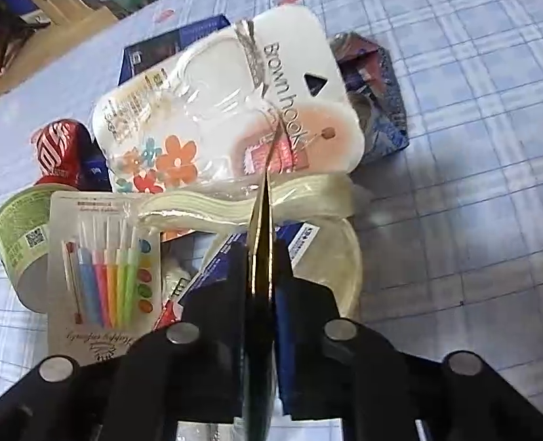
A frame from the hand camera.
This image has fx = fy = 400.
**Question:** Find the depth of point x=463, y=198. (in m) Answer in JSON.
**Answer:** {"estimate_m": 0.192}

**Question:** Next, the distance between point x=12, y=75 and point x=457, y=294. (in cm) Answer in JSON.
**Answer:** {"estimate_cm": 97.2}

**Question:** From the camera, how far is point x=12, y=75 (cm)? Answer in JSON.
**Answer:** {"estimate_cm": 75.6}

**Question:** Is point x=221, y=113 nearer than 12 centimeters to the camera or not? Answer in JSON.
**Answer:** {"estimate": false}

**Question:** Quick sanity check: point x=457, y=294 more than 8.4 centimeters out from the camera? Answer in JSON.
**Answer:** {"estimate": true}

